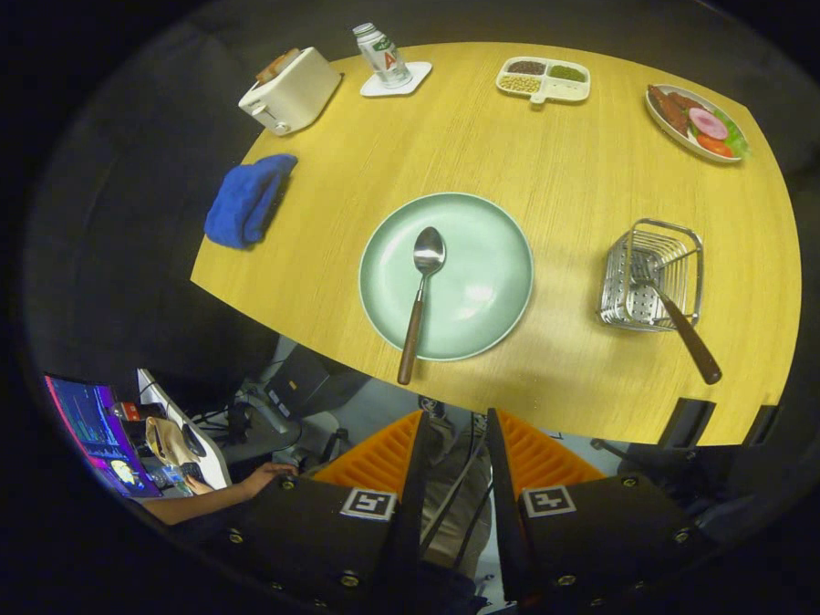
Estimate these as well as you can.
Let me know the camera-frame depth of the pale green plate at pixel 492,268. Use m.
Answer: ~0.341 m
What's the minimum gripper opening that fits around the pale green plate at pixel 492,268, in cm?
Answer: ~21.0 cm
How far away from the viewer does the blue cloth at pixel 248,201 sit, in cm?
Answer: ~38.9 cm
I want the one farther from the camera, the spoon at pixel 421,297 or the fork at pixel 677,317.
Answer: the spoon
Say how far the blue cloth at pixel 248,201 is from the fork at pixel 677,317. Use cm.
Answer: ~59.3 cm
